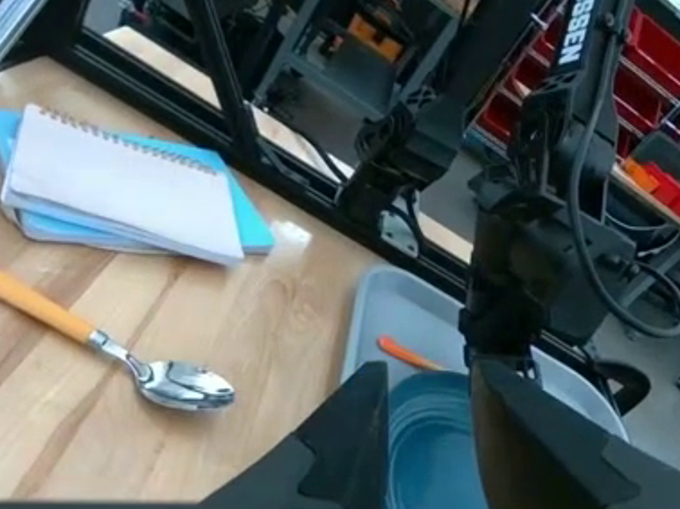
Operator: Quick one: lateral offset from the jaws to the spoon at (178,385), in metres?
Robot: left by 0.127 metres
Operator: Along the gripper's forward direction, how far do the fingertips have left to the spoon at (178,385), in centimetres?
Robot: 21.6 centimetres
